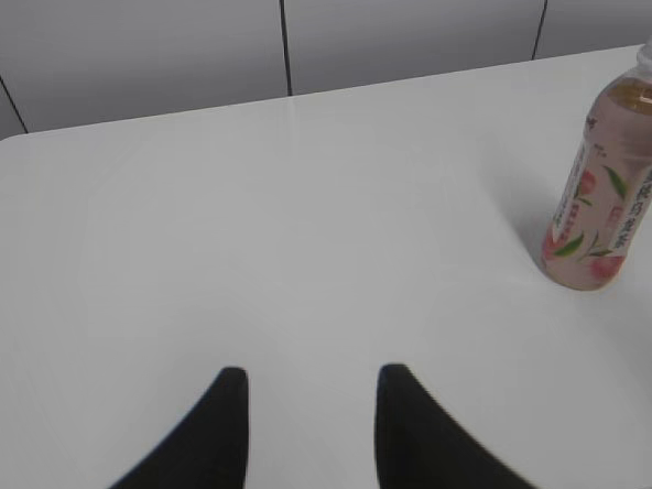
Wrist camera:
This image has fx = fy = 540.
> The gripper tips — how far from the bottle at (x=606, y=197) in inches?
14.3
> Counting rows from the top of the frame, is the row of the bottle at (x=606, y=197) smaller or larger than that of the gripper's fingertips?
smaller
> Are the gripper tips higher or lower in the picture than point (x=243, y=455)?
higher
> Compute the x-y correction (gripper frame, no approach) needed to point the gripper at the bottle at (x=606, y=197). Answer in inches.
right 8.6, down 1.4
